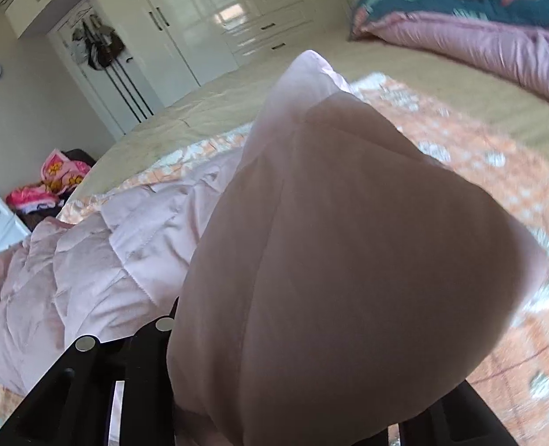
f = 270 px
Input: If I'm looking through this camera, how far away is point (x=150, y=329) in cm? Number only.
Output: 7
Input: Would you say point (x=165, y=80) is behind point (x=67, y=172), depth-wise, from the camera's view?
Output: yes
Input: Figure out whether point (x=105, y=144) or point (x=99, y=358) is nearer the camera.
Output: point (x=99, y=358)
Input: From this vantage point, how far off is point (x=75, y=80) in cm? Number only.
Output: 222
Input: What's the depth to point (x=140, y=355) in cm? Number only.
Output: 6
